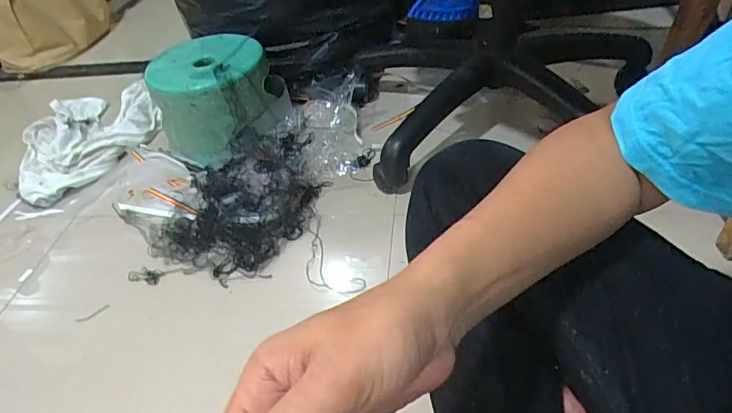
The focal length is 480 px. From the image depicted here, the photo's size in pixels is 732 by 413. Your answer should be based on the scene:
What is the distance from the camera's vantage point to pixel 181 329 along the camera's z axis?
67.3 centimetres

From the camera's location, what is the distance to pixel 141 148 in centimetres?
94.4

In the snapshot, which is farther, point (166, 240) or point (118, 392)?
point (166, 240)

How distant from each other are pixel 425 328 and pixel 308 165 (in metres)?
0.631

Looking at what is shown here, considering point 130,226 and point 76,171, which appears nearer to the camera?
point 130,226

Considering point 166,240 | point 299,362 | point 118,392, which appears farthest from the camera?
point 166,240

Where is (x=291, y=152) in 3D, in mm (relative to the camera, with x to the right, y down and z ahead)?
(-130, -93, 835)

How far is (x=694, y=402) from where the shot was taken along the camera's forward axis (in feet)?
1.198

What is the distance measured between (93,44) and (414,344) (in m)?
1.499

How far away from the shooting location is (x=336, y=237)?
0.770m

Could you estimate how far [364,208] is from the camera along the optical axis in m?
0.822

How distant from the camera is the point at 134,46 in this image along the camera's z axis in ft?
4.711

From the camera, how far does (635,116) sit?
35.1cm

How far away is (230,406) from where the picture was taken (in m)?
0.238

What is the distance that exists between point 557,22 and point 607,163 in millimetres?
1047

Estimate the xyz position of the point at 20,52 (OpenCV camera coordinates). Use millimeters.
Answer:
(-921, -408, 1279)

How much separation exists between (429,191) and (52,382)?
555 millimetres

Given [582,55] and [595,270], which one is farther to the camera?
[582,55]

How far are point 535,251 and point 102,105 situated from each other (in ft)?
3.546

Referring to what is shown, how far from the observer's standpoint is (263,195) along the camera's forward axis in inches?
31.82

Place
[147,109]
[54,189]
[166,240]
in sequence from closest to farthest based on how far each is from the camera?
[166,240]
[54,189]
[147,109]

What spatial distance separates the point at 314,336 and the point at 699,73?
0.287 metres

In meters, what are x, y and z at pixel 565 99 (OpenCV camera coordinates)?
(0.351, -0.188, 0.848)
